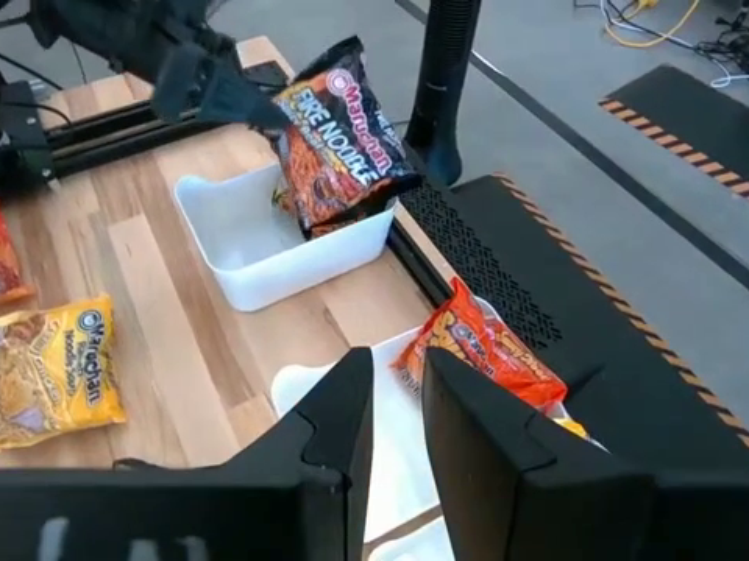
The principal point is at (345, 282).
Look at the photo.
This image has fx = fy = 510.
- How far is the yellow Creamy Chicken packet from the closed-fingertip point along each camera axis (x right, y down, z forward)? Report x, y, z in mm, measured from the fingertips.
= [-267, 67, 324]
